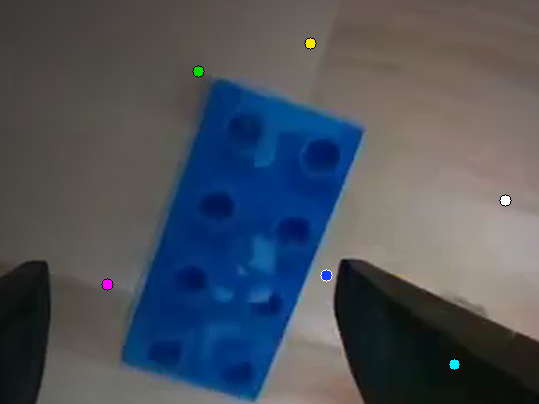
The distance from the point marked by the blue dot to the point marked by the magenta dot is 5.3 cm.
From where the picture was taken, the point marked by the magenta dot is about 13.7 cm away.
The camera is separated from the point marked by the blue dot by 14.7 cm.
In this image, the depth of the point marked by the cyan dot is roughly 7.9 cm.
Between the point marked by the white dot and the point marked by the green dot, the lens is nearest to the point marked by the green dot.
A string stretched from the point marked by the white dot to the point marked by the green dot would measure 8.0 cm.
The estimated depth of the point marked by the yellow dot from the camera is 13.4 cm.
